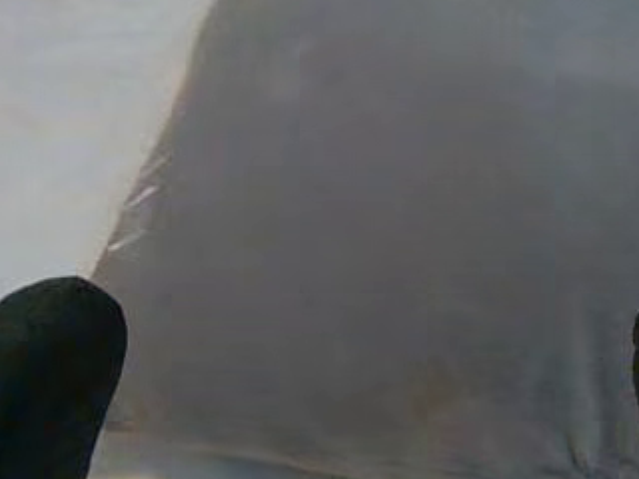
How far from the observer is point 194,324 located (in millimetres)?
214

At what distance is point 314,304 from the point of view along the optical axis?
0.654 feet

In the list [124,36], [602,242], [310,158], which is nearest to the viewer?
[602,242]

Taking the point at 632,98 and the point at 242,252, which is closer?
the point at 632,98

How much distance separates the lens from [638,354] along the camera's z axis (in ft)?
0.333

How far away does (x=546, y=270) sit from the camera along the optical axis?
0.176m

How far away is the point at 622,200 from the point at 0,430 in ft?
0.456

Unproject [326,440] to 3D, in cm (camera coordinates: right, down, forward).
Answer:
(0.2, 5.2, 20.8)

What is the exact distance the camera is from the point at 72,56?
0.479 metres

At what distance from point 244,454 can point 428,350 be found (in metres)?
0.069

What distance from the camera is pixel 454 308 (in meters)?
0.185

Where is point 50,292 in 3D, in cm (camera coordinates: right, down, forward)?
(-3.1, 0.6, 9.3)

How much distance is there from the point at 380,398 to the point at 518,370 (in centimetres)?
3.4

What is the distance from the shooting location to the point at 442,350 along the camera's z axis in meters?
0.188

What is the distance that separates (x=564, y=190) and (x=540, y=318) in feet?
0.092

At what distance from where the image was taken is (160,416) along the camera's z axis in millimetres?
228

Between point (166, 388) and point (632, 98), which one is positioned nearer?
point (632, 98)

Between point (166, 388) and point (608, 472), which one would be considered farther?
point (166, 388)

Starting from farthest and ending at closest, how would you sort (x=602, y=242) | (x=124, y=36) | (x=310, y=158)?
(x=124, y=36), (x=310, y=158), (x=602, y=242)

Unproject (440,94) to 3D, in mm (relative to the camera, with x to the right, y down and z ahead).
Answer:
(28, -33, 189)

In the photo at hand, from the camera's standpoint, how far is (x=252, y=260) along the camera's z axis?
0.205m

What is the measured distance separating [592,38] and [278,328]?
0.099 m

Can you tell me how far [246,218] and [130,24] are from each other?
0.323m
